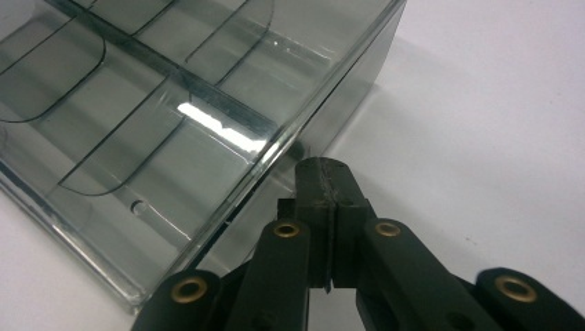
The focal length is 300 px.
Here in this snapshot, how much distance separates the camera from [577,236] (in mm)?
167

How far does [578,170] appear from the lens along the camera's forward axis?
18.2 cm

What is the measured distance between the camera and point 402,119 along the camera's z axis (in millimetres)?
204

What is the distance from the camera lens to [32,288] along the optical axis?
165 mm

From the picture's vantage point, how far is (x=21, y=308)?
162 mm

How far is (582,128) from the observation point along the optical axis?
192 mm
